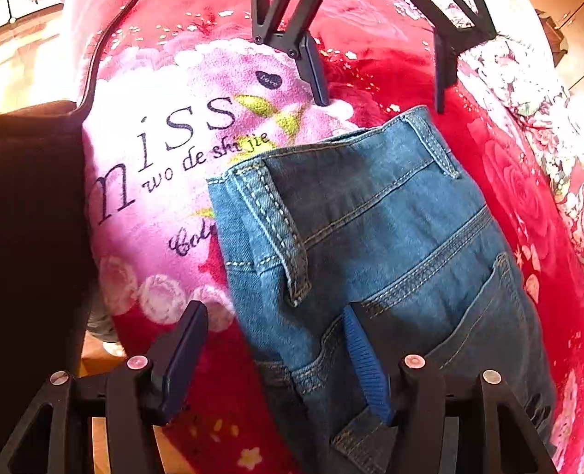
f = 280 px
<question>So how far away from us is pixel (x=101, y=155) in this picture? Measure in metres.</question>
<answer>The camera is 0.12 m from pixel (x=101, y=155).</answer>
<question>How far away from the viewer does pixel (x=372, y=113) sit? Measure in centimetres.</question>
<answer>It's about 20 cm away.</answer>
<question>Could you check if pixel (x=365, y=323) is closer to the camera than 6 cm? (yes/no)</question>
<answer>no</answer>
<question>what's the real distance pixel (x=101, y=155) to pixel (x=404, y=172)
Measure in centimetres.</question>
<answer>~17 cm</answer>
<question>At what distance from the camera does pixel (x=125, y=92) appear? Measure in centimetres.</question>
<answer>About 14 cm.</answer>
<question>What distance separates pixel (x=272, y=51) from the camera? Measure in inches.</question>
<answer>Pixel (x=272, y=51) sits about 7 in away.</answer>
